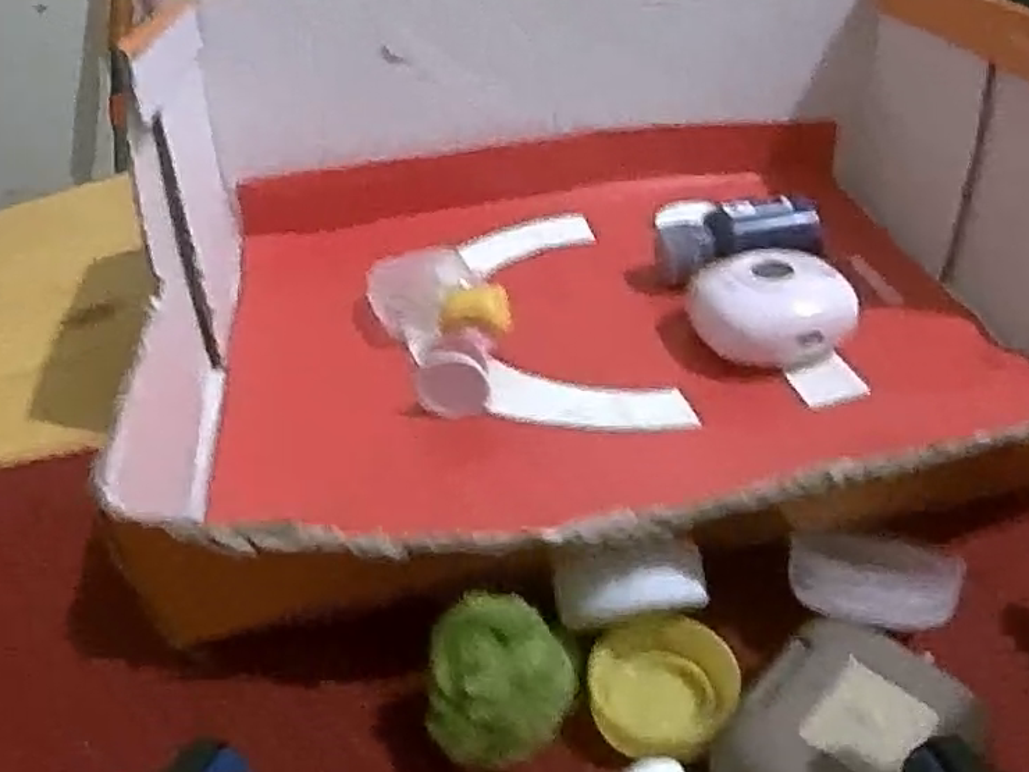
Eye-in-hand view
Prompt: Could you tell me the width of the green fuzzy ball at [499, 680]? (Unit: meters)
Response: 0.030m.

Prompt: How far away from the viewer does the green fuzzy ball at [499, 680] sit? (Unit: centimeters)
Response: 14.8cm.

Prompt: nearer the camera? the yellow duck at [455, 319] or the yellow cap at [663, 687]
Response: The yellow cap.

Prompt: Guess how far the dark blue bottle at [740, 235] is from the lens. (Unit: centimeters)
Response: 27.6cm.

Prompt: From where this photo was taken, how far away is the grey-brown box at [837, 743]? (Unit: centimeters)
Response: 14.9cm.

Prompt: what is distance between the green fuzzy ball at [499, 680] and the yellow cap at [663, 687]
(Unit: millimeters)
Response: 37mm.

